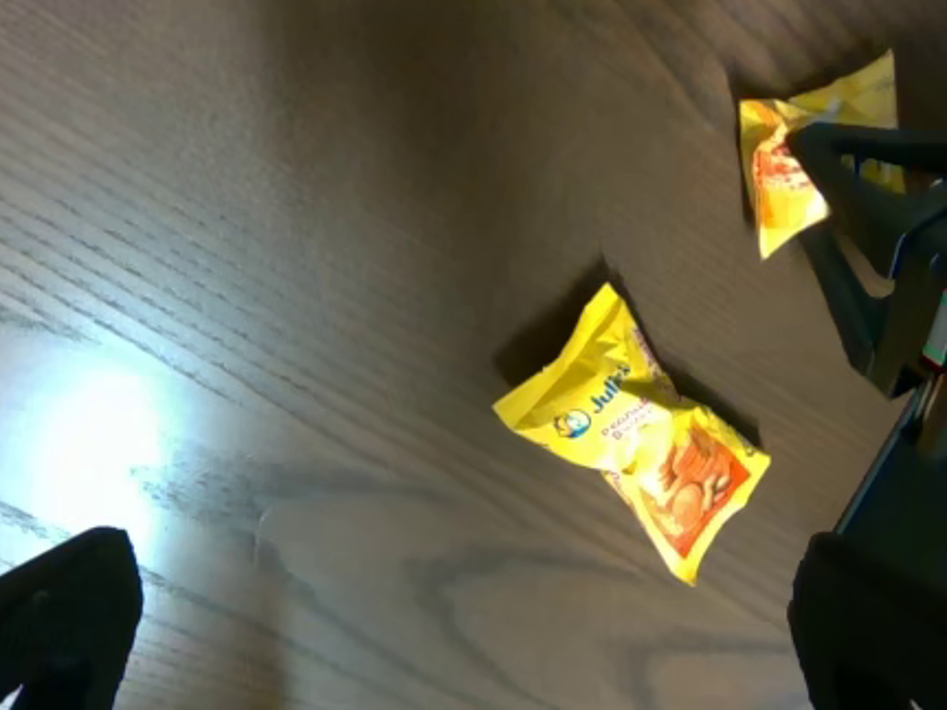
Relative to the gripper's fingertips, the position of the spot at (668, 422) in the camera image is higher.
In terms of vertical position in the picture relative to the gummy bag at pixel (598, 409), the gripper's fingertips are further down.
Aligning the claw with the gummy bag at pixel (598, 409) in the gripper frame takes 5.2 centimeters right and 7.7 centimeters down.
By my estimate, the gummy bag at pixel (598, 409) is 26.7 centimeters from the camera.
